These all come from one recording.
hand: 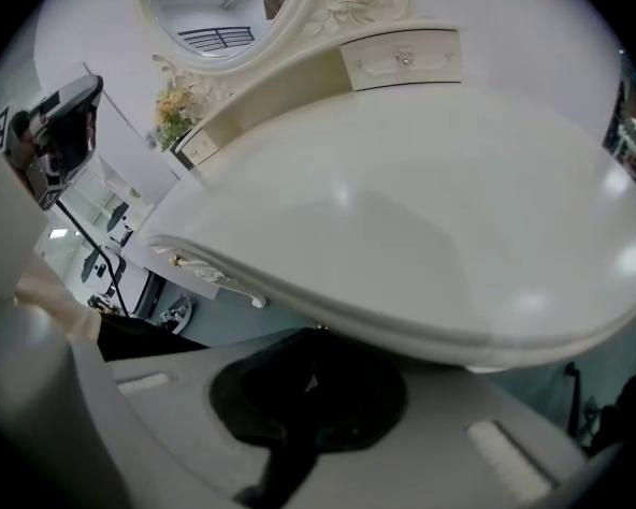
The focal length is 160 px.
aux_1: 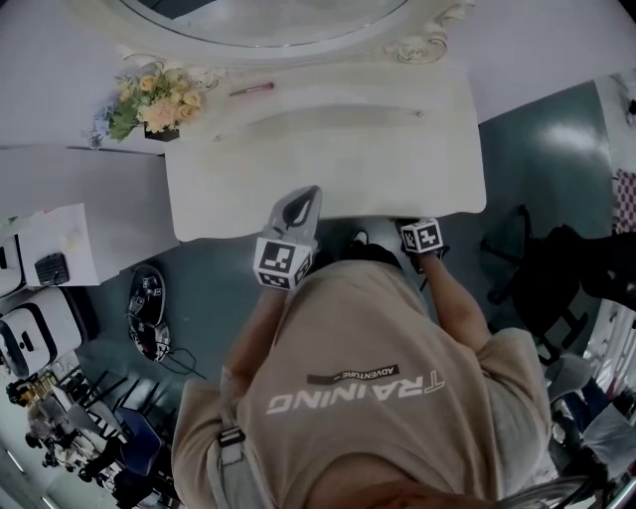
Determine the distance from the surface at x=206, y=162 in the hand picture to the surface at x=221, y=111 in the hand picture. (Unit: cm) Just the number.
14.4
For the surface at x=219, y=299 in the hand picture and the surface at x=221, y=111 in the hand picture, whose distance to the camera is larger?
surface at x=219, y=299 in the hand picture
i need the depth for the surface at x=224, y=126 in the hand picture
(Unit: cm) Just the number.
34.5
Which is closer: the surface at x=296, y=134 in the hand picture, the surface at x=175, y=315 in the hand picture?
surface at x=296, y=134 in the hand picture
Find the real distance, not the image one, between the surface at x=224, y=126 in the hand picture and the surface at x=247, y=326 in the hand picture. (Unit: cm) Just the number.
102.0
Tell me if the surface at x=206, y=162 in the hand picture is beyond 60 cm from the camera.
Nope
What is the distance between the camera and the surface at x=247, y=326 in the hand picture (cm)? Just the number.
93.1
